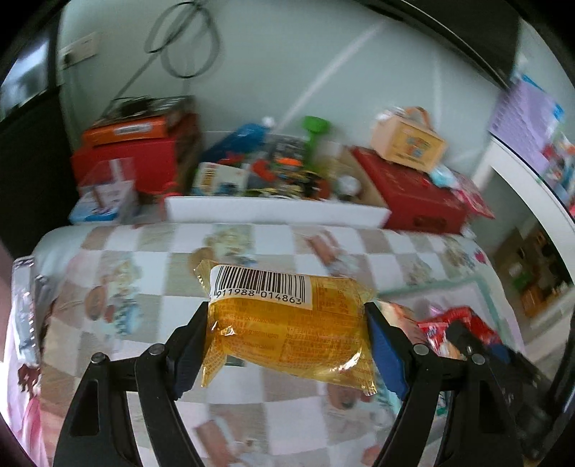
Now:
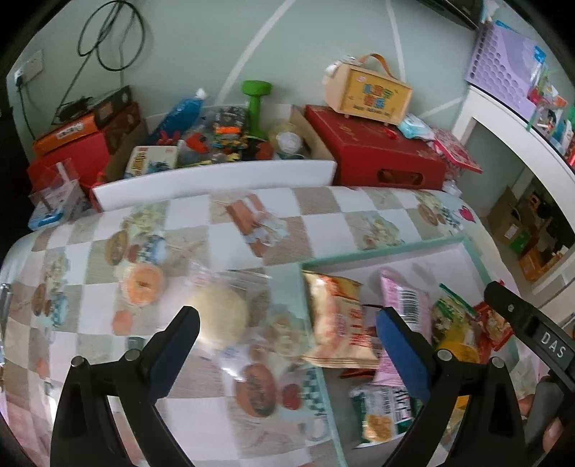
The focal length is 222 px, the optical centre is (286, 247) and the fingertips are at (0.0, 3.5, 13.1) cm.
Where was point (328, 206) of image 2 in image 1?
[383, 247]
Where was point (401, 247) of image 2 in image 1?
[435, 284]
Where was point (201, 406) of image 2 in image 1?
[299, 404]
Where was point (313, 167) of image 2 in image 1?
[372, 212]
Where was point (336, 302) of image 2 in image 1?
[405, 322]
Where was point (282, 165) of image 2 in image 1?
[350, 209]
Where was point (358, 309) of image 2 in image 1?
[417, 328]
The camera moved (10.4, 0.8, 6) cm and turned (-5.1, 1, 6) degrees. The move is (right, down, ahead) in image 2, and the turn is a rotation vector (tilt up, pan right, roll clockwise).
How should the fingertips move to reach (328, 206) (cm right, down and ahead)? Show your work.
Same point in image 1: (383, 247)
Lens distortion: too large to triangulate
Estimated depth ≈ 31.1 cm
Right of the camera ≈ 6.0 cm
Down from the camera ≈ -5.9 cm
From the fingertips = (right, down, depth) − fingertips = (6.0, -5.9, 31.1) − (0.0, 3.5, 13.1) = (6.0, -9.4, 18.0) cm
Would the fingertips close on that exact spot? no
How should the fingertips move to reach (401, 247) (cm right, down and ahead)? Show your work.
Same point in image 1: (435, 284)
Lens distortion: too large to triangulate
Estimated depth ≈ 25.2 cm
Right of the camera ≈ 14.5 cm
Down from the camera ≈ 0.0 cm
From the fingertips = (right, down, depth) − fingertips = (14.5, 0.0, 25.2) − (0.0, 3.5, 13.1) = (14.5, -3.5, 12.1) cm
Would the fingertips close on that exact spot? no
